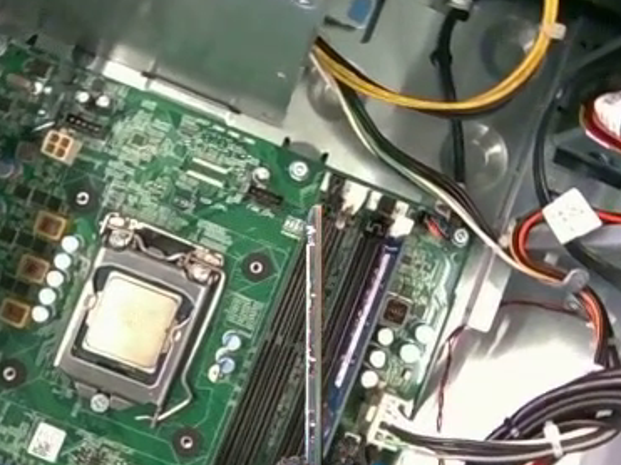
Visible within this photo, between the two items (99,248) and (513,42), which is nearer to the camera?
(99,248)

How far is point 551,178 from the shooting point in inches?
11.50

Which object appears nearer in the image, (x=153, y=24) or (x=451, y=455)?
(x=153, y=24)

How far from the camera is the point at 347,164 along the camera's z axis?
0.286 m

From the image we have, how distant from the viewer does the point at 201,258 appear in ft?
0.871

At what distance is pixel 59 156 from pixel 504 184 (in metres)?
0.187

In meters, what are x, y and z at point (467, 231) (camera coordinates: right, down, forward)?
(0.065, 0.000, 0.281)

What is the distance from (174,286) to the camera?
0.853ft

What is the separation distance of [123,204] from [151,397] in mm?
77

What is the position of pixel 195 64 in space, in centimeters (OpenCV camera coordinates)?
(-4.1, -5.9, 23.2)

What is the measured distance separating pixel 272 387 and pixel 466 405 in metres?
0.090

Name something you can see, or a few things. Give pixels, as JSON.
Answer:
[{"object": "ram", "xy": [317, 337]}]

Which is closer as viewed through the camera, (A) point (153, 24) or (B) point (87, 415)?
(A) point (153, 24)

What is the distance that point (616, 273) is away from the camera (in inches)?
8.56

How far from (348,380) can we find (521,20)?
7.01 inches

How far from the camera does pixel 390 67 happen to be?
0.957ft

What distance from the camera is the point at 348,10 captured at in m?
0.289

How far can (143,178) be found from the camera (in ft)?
0.872
